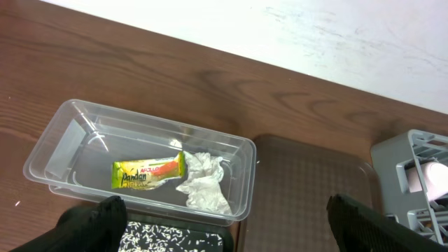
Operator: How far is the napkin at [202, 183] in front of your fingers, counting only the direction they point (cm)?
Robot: 24.4 cm
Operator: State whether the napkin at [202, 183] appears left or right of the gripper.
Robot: left
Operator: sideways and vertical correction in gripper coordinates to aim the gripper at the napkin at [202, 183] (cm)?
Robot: left: 4.0 cm, then down: 19.5 cm
